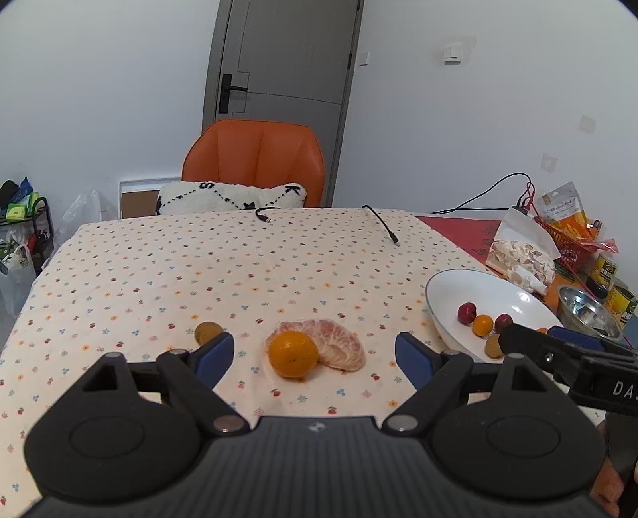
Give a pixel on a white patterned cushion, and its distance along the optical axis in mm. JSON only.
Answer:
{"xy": [231, 197], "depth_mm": 880}

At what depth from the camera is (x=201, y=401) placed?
6.7cm

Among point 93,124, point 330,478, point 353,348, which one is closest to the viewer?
point 330,478

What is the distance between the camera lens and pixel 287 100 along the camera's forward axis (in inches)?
62.01

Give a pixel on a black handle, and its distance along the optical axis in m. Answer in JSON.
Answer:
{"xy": [226, 92], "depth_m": 1.408}

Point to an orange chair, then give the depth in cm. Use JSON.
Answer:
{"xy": [255, 159], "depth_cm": 96.9}

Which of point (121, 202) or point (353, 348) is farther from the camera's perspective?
point (121, 202)

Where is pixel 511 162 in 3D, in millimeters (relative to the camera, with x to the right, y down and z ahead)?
(684, -364, 830)

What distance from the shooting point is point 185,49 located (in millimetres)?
1178

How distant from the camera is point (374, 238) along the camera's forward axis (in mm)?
520

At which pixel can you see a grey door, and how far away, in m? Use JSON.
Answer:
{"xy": [287, 59], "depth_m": 1.437}

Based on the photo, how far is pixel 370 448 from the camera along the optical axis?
0.05m

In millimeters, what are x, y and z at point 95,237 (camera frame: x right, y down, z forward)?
(-365, -47, 389)

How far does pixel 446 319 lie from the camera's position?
0.32 metres

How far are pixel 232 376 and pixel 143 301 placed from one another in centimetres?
14.3

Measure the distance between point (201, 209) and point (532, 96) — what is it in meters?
1.16

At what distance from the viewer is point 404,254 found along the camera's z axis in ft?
1.59

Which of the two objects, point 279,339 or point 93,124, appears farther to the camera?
point 93,124

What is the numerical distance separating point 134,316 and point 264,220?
312mm

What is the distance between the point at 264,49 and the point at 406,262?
1586 millimetres

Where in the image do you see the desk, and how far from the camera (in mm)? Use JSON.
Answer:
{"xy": [159, 271], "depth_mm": 341}

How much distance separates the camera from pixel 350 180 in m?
1.80

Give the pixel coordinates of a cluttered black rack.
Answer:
(31,219)
